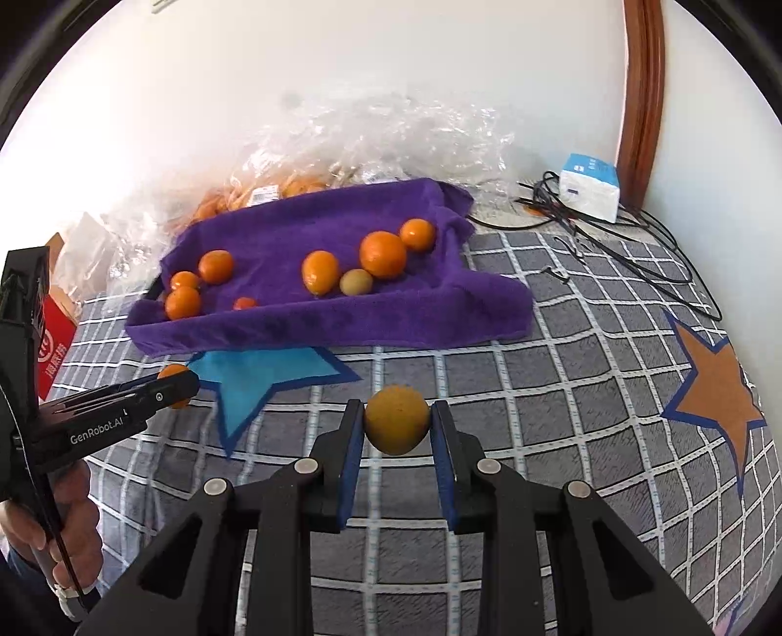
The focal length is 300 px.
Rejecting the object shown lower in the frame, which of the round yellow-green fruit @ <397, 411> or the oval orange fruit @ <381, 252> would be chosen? the oval orange fruit
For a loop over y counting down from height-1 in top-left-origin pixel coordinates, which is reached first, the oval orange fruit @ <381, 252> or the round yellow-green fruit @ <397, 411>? the round yellow-green fruit
